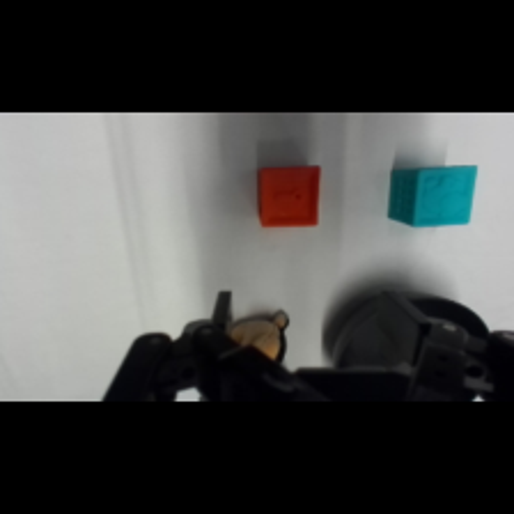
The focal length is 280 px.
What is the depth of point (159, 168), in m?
0.302
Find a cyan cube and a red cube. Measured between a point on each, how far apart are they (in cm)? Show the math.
Cyan cube: at (430, 196), depth ~ 26.9 cm
Red cube: at (287, 196), depth ~ 26.8 cm
Gap in the image plane ~ 13.8 cm
Depth gap = 26.9 - 26.8 = 0.1 cm
Total distance = sqrt(gap in the image plane**2 + depth gap**2) = sqrt(13.8**2 + 0.1**2) = 13.8 cm
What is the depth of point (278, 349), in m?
0.321
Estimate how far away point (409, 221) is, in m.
0.281
